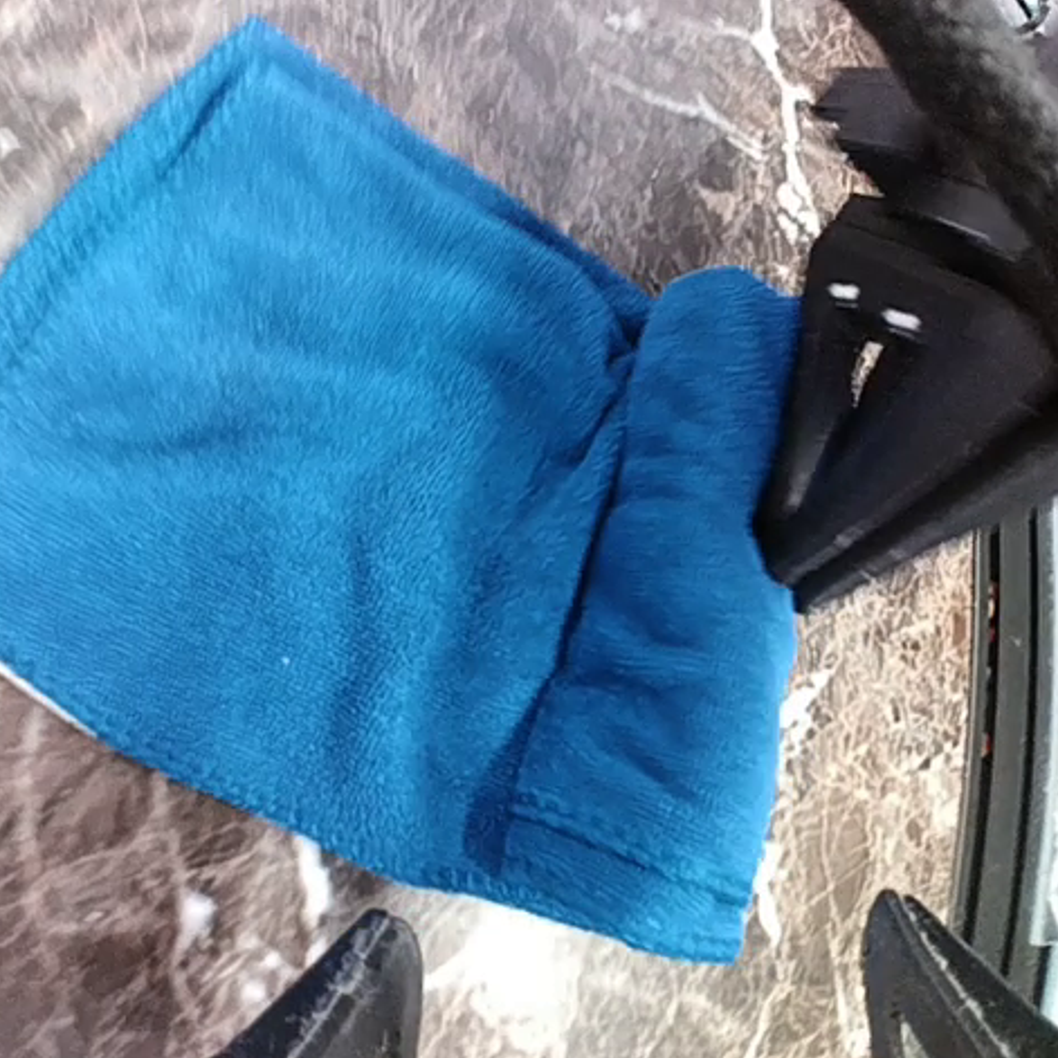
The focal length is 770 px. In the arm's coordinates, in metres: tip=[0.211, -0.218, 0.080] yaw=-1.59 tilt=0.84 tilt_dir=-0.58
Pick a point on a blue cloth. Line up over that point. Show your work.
Blue cloth: at (347, 495)
Going straight down, the gripper lands at: (521, 891)
Gap right in the picture ≈ -0.031 m
Gap up in the picture ≈ 0.074 m
Picture right, in the arm's axes = (cos(yaw), sin(yaw)) = (cos(-1.59), sin(-1.59)) = (-0.019, -1.000)
Picture up, in the arm's axes = (-sin(yaw), cos(yaw)) = (1.000, -0.019)
Move = gap right · picture right + gap up · picture up = -0.031 · (-0.019, -1.000) + 0.074 · (1.000, -0.019) = (0.075, 0.030) m
New position = tip + move = (0.211, -0.218) + (0.075, 0.030) = (0.286, -0.188) m
Length of the move = √(0.075² + 0.030²) = 0.081 m
Lined up before moving (within 0.02 m)? 0.081 ≥ 0.02, so no
